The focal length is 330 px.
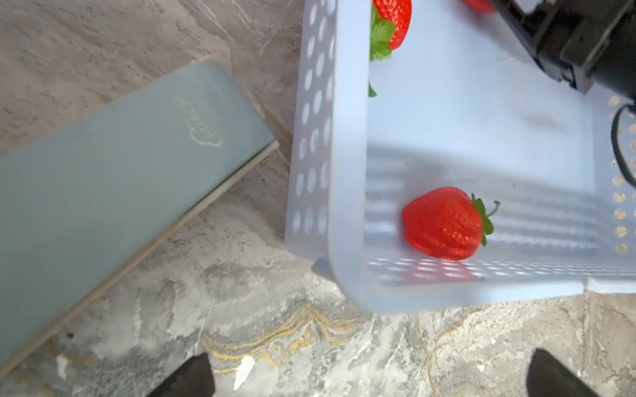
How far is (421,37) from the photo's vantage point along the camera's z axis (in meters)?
0.198

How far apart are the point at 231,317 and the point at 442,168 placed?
14.4cm

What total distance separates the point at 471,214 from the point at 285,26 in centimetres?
13.5

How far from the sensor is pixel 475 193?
8.44 inches

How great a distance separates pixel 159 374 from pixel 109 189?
0.083m

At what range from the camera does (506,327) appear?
22.2cm

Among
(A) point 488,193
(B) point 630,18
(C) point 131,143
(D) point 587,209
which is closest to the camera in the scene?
(C) point 131,143

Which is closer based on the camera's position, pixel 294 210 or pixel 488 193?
pixel 294 210

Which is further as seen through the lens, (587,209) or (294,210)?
(587,209)

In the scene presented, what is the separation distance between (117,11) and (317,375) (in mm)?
172

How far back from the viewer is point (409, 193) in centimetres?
19.0

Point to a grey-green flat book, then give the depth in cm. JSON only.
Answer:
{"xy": [61, 195], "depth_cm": 8.6}

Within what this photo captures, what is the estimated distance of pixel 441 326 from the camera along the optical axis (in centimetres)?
19.8

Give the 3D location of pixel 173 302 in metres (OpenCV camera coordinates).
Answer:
(-0.056, 0.039, 0.143)

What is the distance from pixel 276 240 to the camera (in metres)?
0.161

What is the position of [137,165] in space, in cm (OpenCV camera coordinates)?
(-4.6, -0.8, 9.4)

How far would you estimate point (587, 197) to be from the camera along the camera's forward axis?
0.898 feet

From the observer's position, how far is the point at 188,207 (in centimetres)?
10.0
